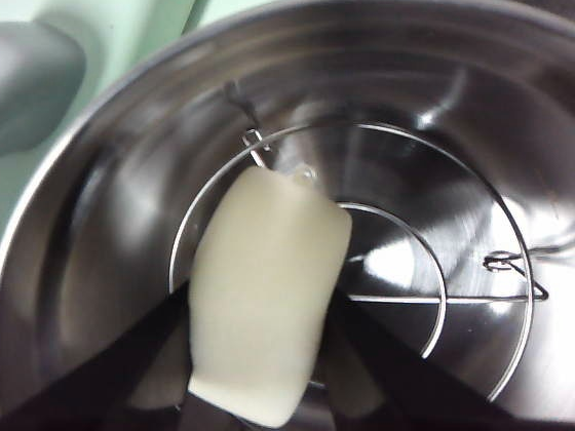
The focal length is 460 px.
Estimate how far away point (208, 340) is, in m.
0.10
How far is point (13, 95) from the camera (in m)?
0.12
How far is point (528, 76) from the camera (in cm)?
10.4
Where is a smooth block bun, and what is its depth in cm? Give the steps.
Pixel: (267, 292)
Endpoints: (191, 274), (325, 313)
Span in the image = sqrt((325 - 191)^2 + (313 - 274)^2) = 140 px
Physical span ≈ 3.0 cm
Distance from the camera = focal length * physical span / span in the image = 460 * 3.0 / 140 = 9.9 cm
